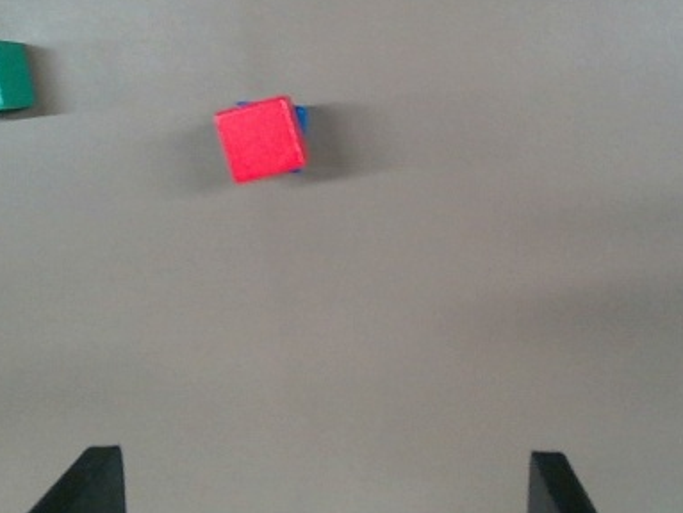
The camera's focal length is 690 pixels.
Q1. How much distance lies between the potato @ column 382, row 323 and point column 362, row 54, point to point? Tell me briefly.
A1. This photo doesn't show any potato.

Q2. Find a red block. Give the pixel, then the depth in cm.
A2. column 263, row 138, 46.8 cm

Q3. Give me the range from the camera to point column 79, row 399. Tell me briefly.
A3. 60.8 cm from the camera.

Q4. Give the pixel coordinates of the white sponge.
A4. This image doesn't seem to have a white sponge in it.

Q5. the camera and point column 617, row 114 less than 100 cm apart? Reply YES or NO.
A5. YES

